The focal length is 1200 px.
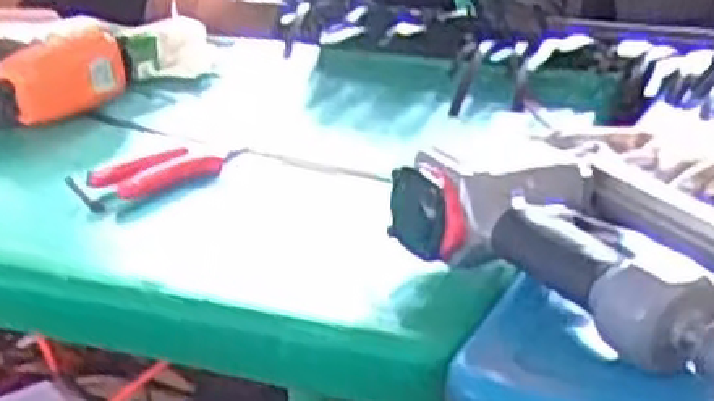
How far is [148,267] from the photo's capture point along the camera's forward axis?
758 mm

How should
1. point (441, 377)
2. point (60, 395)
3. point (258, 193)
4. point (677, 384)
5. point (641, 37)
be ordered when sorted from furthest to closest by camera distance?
point (60, 395), point (641, 37), point (258, 193), point (441, 377), point (677, 384)

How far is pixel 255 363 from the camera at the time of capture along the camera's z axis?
67.2 cm

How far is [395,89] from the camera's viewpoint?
1179mm

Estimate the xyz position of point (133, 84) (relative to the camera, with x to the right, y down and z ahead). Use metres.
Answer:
(-0.206, -0.107, 1.101)

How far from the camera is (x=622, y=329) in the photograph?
0.592 m

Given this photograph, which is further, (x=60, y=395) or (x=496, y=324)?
(x=60, y=395)

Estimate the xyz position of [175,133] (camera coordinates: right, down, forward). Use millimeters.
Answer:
(-152, -56, 1003)

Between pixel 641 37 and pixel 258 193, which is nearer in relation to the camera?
pixel 258 193

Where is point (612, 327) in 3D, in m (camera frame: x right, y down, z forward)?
(0.126, 0.063, 0.598)

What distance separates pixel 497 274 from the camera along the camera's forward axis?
2.254 feet

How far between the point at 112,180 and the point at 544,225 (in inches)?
13.32

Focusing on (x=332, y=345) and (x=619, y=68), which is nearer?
(x=332, y=345)

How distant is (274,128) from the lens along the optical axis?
105.7 centimetres

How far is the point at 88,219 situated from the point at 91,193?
0.155 feet

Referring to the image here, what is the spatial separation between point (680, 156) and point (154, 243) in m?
0.358

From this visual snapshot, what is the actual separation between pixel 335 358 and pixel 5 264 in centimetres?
22.8

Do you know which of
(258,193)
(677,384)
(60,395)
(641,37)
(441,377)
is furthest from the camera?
(60,395)

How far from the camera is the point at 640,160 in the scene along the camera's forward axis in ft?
2.648

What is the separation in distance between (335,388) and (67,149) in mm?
407

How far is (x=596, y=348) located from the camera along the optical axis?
2.043ft

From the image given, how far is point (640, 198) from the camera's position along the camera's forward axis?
0.735 metres

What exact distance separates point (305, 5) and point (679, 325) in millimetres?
731
